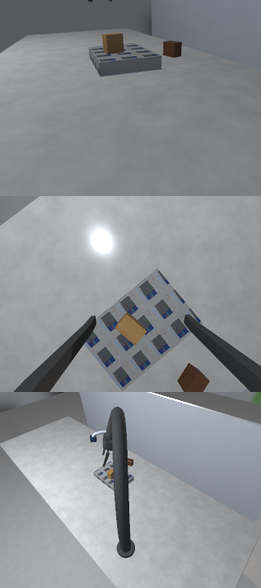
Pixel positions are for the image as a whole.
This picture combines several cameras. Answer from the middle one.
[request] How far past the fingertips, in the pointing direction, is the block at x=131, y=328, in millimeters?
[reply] 68 millimeters.
